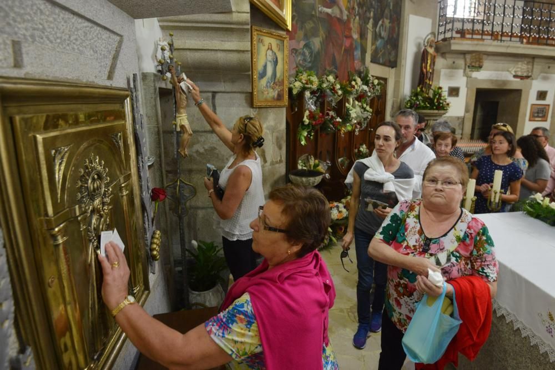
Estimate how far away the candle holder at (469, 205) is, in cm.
262.5
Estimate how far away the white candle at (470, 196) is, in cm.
250.4
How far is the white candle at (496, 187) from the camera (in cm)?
250.8
